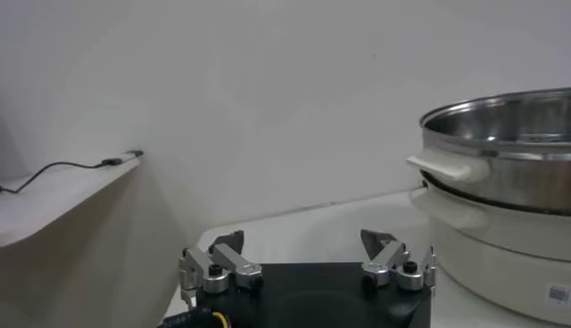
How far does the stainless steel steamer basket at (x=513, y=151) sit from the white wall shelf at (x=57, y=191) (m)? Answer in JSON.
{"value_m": 0.662}

